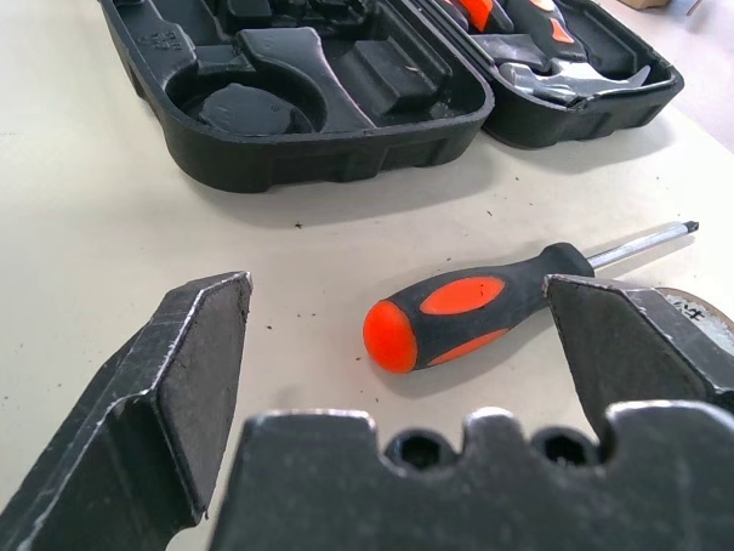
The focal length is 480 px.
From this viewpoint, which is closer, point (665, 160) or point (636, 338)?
point (636, 338)

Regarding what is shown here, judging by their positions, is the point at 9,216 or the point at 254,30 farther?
the point at 254,30

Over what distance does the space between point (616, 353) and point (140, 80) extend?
7.05 inches

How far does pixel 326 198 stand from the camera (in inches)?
7.26

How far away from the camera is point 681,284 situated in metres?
0.199

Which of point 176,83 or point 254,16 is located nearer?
point 176,83

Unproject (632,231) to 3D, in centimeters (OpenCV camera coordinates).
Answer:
(12.2, -2.0, 21.7)

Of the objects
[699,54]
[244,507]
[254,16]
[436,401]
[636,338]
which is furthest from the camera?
[699,54]

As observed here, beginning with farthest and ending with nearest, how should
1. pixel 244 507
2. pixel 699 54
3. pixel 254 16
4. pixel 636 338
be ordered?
pixel 699 54, pixel 254 16, pixel 636 338, pixel 244 507

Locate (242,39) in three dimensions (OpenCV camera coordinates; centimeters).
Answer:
(-5.3, -9.9, 19.9)

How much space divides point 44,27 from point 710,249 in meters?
0.323

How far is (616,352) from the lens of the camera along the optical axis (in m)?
0.078

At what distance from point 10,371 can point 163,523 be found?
0.082 m

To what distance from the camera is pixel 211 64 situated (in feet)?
0.628

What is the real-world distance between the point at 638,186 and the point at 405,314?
0.177m

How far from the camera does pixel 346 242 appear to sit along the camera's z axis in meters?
0.172

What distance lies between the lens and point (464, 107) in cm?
21.9

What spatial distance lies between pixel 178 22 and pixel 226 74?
0.058m

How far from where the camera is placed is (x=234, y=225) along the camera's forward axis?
0.536 ft

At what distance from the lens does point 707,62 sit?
15.46 inches

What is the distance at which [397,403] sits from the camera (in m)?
0.137

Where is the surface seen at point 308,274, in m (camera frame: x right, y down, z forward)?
(-0.019, 0.000, 0.158)

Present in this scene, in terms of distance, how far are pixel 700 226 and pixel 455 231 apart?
5.34 inches
